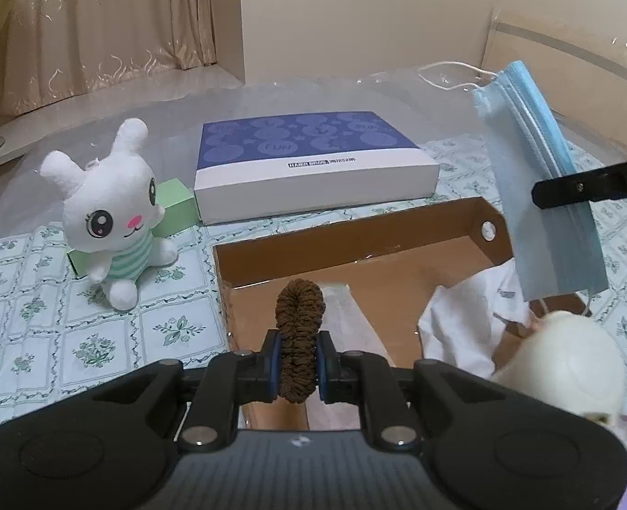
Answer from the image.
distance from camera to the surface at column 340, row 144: 0.518 meters
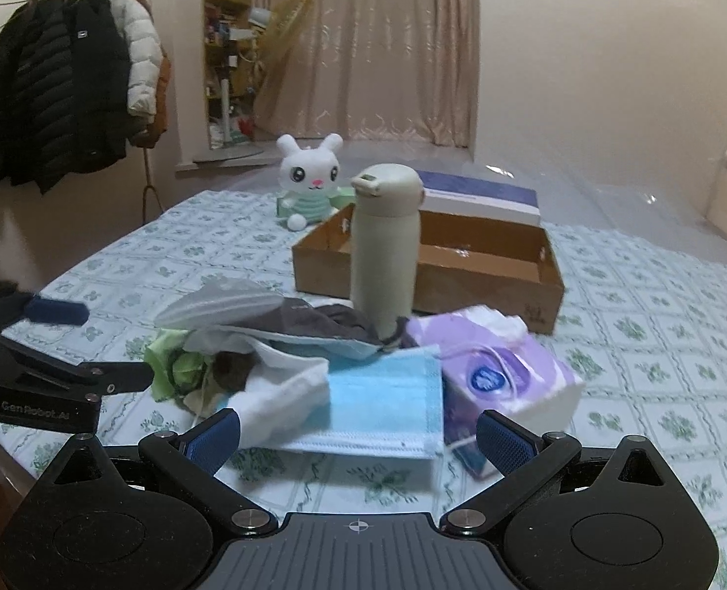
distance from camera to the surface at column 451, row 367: 0.261 meters
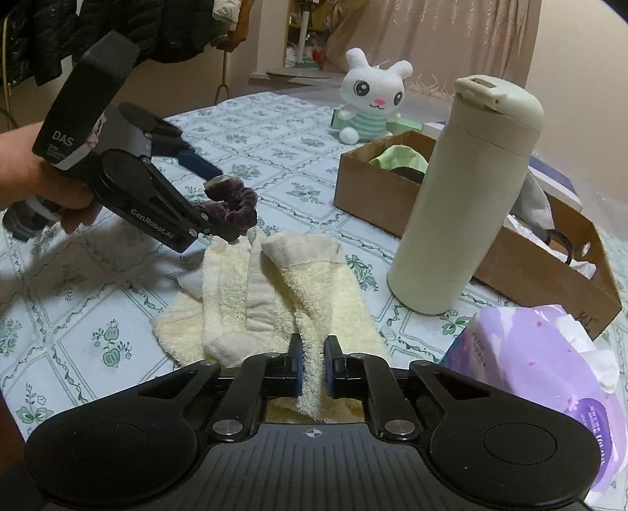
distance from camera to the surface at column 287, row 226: 0.288 meters
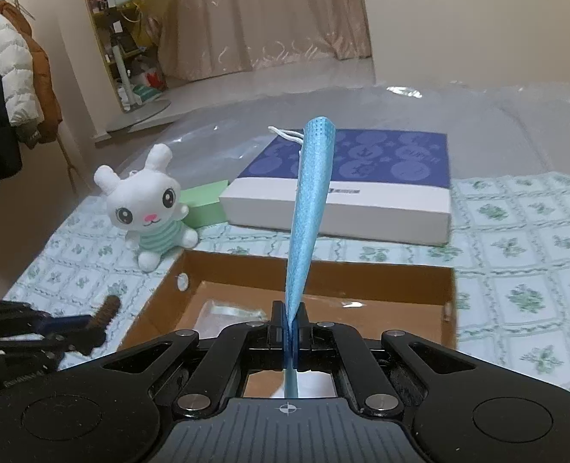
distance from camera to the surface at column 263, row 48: 1.728 meters
